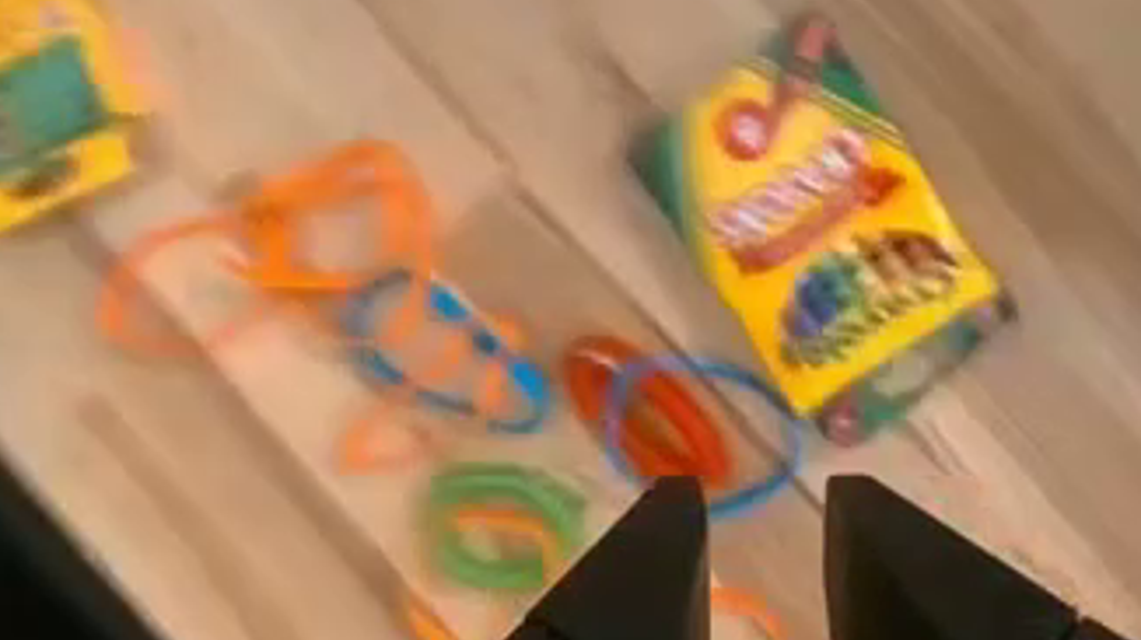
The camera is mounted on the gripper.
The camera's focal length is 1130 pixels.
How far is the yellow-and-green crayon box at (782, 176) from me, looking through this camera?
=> Roughly 329 mm.
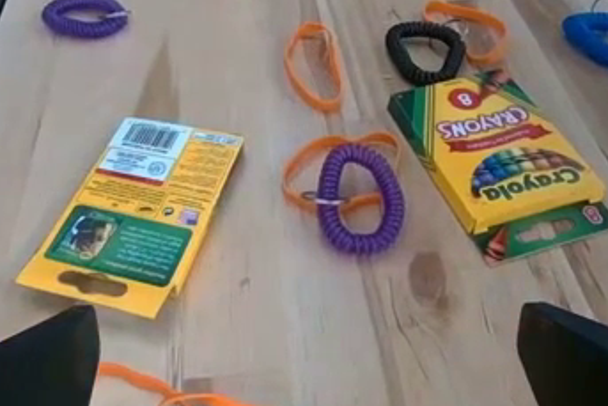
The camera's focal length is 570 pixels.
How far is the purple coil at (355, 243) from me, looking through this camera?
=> Roughly 265 mm.
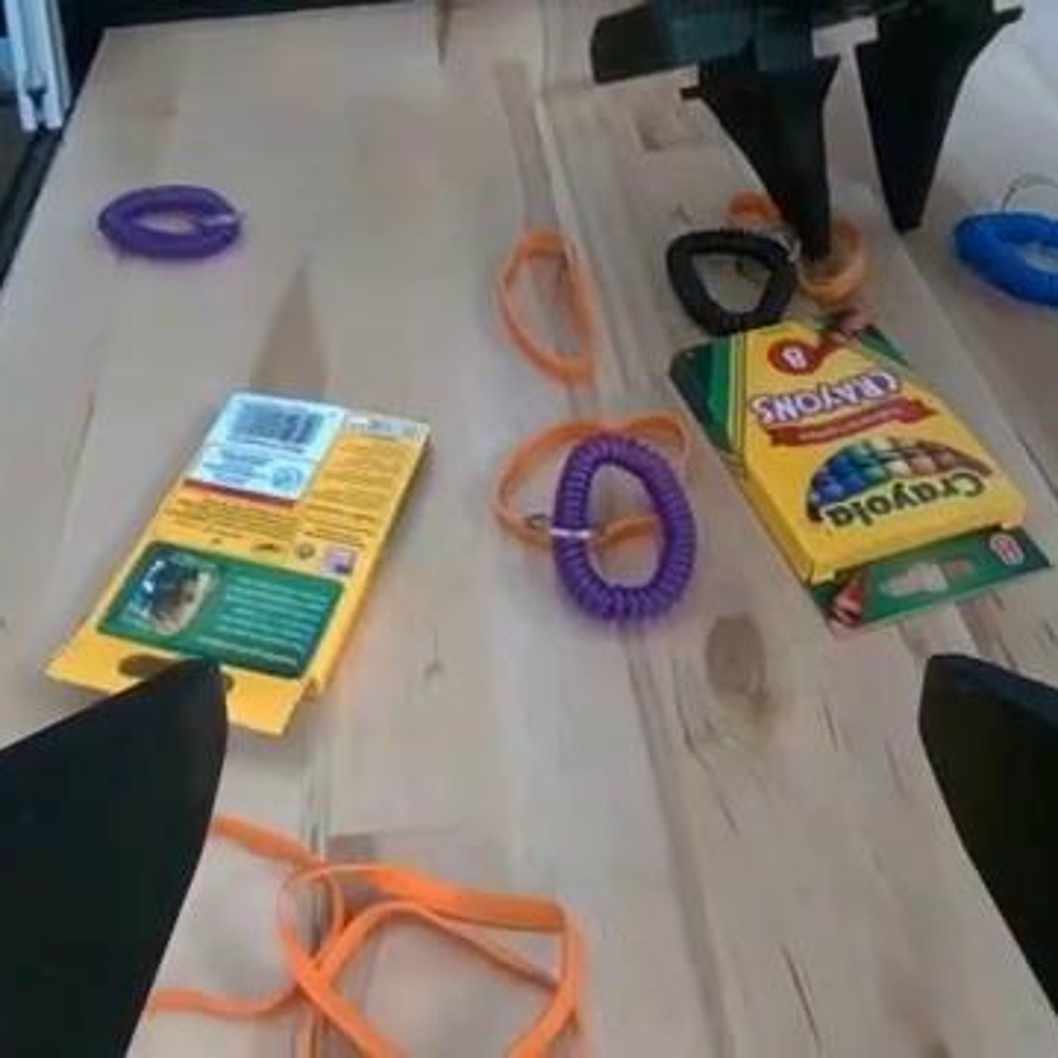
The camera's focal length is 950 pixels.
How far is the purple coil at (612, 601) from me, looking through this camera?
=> Roughly 265 mm.
